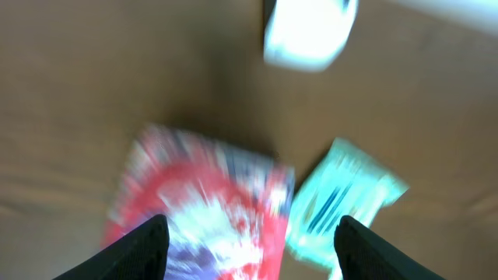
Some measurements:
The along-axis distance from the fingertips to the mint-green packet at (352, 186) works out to 14.0cm.
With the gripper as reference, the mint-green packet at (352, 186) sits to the right.
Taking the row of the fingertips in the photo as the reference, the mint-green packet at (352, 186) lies above it.
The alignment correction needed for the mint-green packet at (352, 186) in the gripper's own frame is 10.3cm right and 8.3cm down.
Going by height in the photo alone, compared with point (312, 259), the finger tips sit higher.
